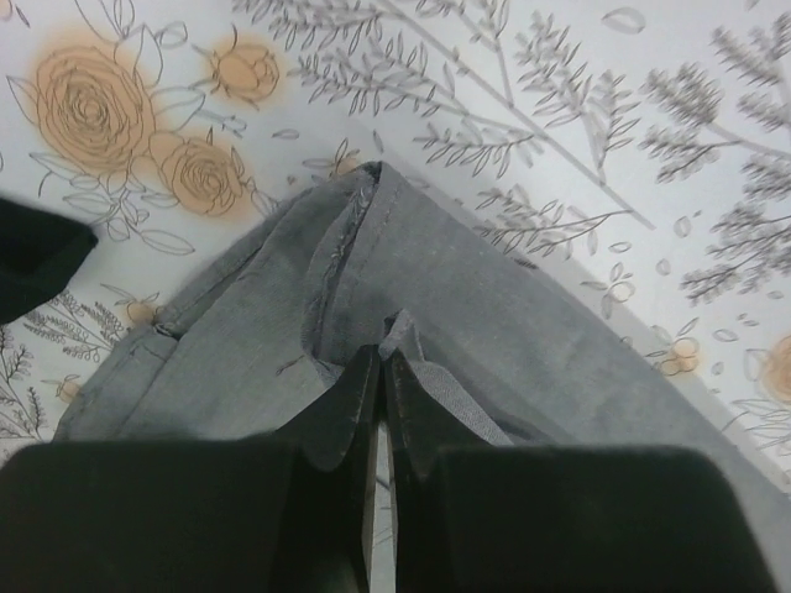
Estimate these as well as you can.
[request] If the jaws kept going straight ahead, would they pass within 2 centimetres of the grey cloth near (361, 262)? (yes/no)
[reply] Yes
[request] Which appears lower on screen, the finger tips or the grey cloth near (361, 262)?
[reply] The finger tips
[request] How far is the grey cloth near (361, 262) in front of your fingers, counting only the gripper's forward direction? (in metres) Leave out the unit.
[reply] 0.038
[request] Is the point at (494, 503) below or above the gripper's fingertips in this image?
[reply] Below
